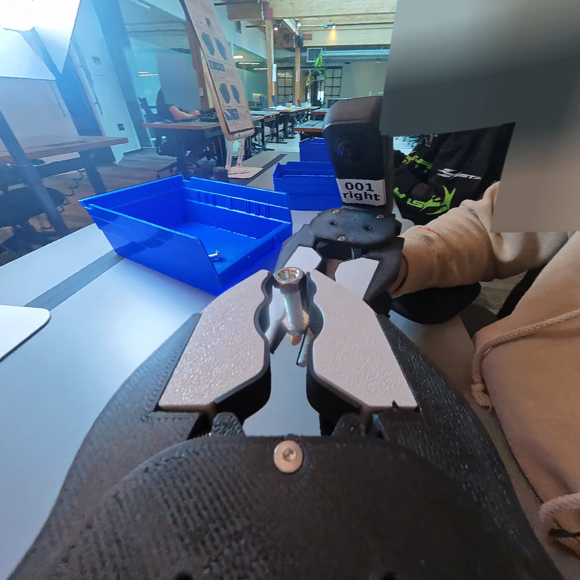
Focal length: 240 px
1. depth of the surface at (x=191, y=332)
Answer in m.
0.086 m
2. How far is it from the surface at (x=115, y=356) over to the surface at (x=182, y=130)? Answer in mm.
3438 mm
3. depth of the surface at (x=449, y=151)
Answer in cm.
79.4 cm
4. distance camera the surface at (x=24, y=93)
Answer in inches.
121.5 in
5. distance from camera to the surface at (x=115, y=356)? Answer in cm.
28.3 cm
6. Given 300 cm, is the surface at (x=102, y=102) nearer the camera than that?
Nope
